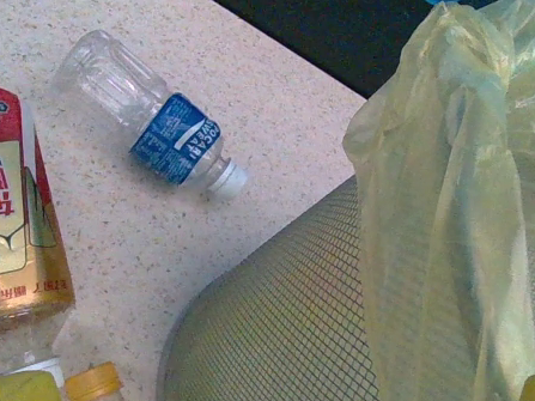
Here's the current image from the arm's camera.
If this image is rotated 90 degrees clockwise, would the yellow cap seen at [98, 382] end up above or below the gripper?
above
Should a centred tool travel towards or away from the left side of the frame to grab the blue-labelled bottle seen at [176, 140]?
towards
